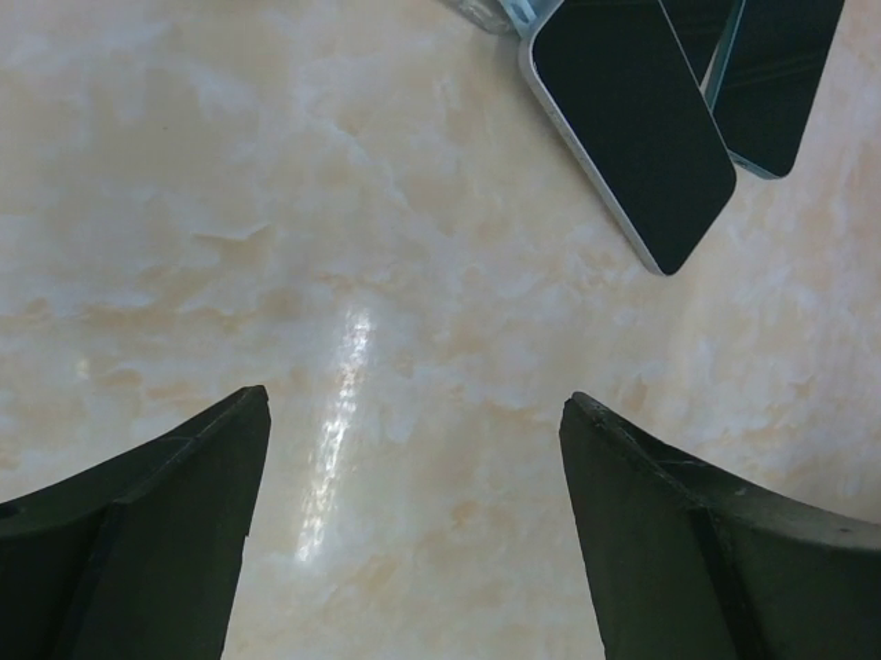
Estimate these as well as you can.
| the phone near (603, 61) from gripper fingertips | 182 millimeters |
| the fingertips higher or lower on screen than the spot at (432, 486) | higher |
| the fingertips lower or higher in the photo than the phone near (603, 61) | lower |
